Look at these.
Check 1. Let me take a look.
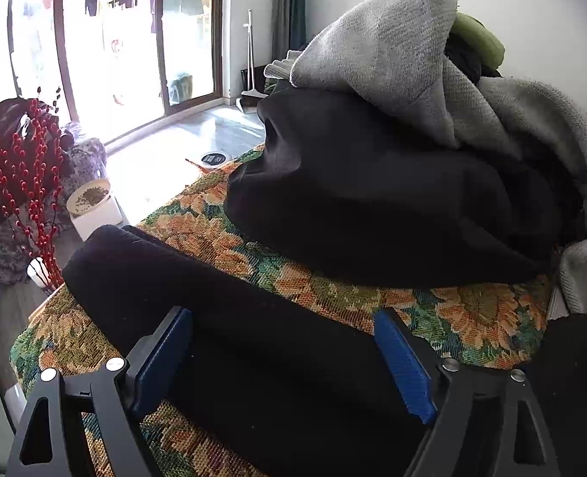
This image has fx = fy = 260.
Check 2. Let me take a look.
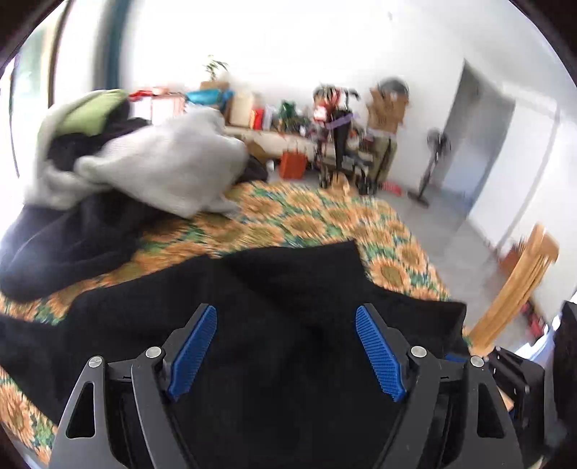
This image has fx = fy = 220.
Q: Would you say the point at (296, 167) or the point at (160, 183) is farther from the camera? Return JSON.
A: {"estimate": "point at (296, 167)"}
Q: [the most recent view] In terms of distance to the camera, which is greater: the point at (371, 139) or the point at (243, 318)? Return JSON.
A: {"estimate": "point at (371, 139)"}
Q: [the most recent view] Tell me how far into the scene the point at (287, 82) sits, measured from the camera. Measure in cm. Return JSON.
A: {"estimate_cm": 189.8}
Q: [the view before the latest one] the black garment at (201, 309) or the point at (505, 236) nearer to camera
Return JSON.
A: {"estimate": "black garment at (201, 309)"}
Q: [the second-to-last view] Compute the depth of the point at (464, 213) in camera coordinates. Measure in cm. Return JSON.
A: {"estimate_cm": 12.0}
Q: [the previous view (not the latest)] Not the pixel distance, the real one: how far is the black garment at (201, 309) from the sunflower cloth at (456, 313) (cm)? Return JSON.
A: {"estimate_cm": 13.8}
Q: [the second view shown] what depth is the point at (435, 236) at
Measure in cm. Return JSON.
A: {"estimate_cm": 195.5}
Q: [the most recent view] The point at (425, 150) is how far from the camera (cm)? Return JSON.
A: {"estimate_cm": 236.2}
